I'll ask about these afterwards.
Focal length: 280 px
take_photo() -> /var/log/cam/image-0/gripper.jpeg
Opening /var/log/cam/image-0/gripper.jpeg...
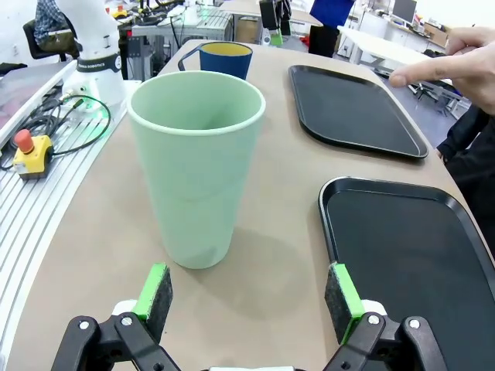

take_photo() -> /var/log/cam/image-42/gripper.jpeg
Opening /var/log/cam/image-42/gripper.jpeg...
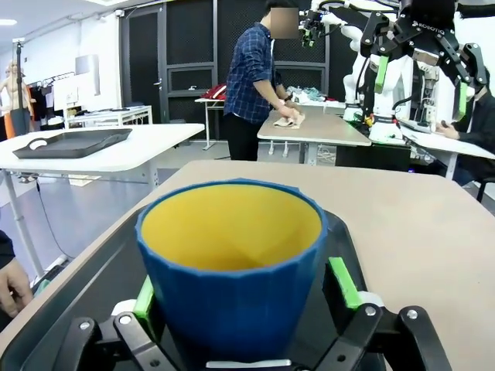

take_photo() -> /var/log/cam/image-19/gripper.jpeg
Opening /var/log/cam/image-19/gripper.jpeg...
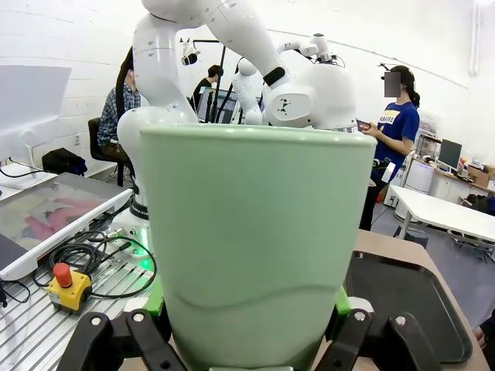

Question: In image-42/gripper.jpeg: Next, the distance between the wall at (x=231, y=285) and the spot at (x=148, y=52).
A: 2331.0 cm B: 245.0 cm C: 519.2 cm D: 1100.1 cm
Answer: C

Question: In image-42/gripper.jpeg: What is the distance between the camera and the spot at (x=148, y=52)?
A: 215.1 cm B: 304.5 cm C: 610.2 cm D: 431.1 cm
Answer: D

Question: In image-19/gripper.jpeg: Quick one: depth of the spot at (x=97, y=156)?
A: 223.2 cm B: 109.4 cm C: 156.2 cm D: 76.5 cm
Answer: A

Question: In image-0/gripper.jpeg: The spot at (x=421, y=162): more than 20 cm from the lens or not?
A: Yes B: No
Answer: A

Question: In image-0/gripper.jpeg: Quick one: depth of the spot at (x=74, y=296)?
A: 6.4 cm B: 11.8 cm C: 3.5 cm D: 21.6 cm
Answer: D

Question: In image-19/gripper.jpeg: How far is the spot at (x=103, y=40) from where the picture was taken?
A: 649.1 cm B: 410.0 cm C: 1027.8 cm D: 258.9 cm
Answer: D

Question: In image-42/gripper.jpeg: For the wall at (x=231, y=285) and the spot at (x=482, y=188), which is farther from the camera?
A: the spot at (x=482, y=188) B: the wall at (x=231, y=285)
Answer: A

